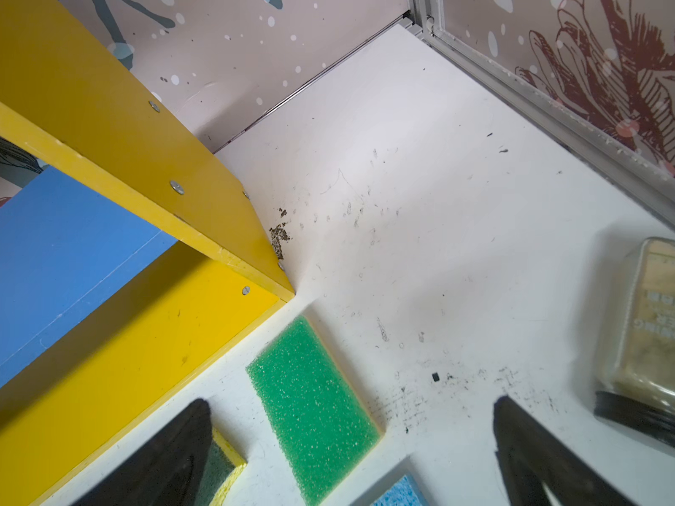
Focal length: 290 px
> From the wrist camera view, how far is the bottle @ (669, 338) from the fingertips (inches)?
7.0 inches
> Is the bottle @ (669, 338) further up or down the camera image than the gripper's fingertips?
Up
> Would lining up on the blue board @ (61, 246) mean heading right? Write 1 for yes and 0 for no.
0
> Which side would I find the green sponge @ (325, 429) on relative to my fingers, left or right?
Left
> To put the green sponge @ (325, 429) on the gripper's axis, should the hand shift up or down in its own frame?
Down
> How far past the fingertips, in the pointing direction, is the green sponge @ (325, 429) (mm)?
73 millimeters
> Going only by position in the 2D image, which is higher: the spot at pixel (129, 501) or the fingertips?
The fingertips
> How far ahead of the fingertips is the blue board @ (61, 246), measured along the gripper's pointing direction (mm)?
126 millimeters
